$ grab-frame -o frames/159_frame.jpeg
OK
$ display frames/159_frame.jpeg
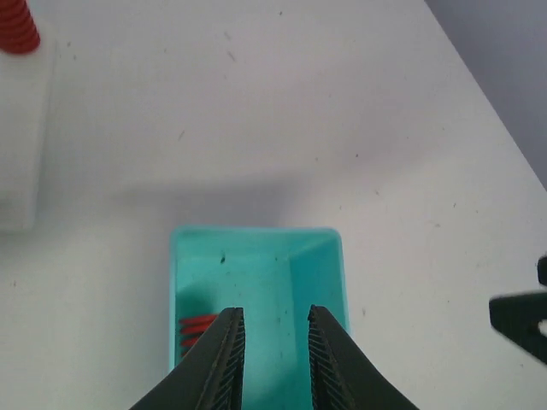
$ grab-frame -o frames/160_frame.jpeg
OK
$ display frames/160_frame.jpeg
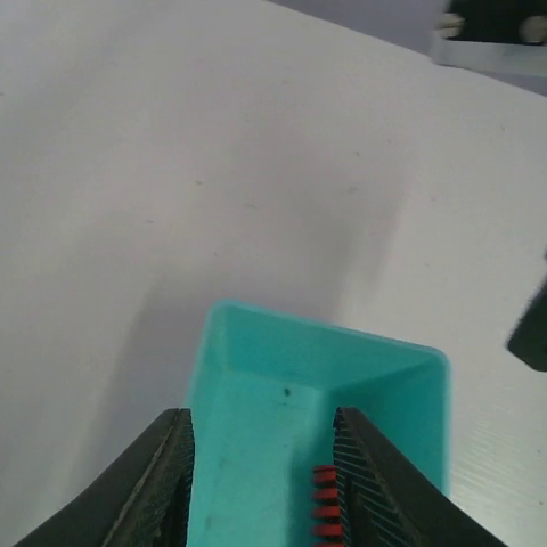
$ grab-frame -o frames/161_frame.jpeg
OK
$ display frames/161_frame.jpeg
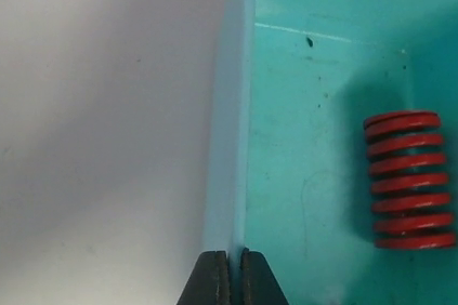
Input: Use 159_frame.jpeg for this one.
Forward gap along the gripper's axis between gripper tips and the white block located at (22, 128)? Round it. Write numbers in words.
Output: Fifteen centimetres.
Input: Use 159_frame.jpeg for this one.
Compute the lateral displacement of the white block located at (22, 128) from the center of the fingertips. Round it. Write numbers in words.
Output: Seventeen centimetres left.
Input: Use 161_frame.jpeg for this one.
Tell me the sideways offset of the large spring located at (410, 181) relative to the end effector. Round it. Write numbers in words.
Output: Six centimetres right.
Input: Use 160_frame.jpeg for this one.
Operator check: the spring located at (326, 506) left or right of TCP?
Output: Right.
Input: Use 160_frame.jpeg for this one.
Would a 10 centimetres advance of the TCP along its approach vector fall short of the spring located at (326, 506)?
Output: No.
